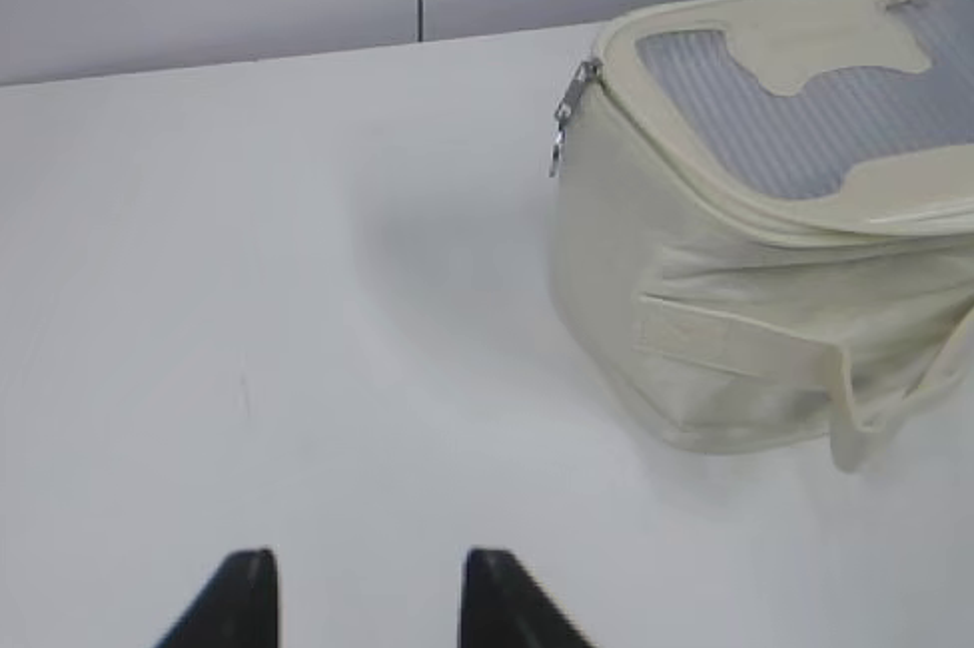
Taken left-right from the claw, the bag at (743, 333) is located 15.2 centimeters right.
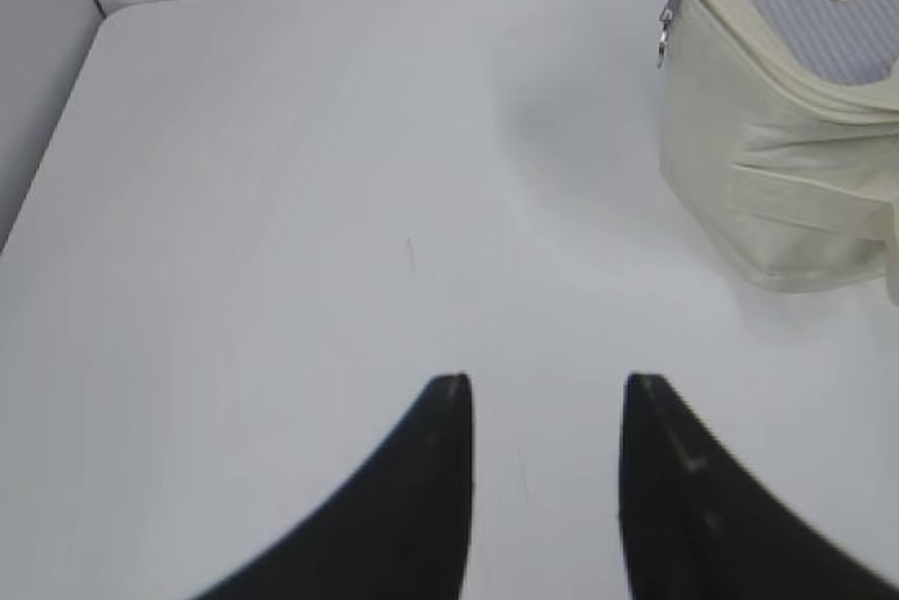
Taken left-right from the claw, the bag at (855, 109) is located 13.7 centimeters right.
